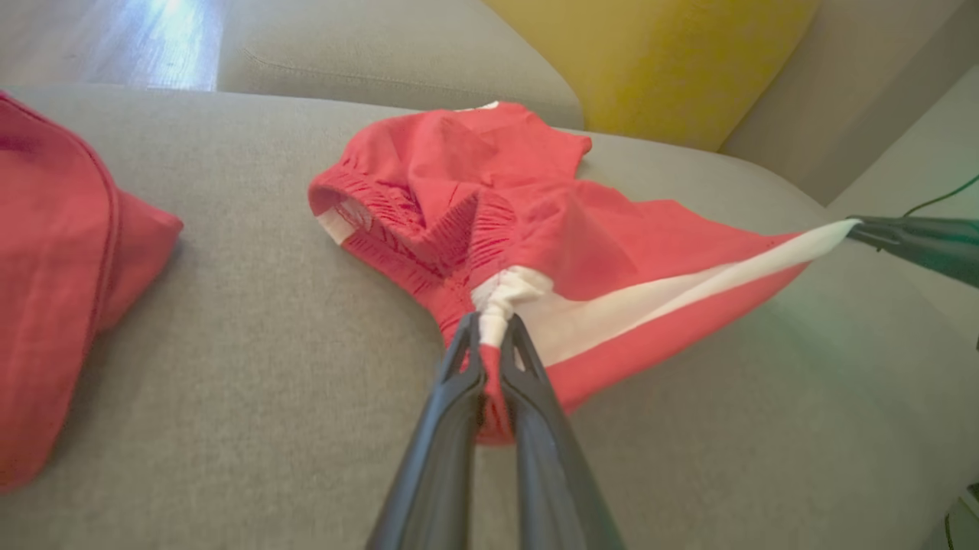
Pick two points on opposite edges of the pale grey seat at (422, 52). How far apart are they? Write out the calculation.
Physical size ≈ 51.7 cm
Edge pixels: (224, 31), (551, 67)
Apparent size = √((551 − 224)² + (67 − 31)²) = 329 px
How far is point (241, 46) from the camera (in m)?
0.448
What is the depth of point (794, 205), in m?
0.490
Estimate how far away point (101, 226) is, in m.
0.134
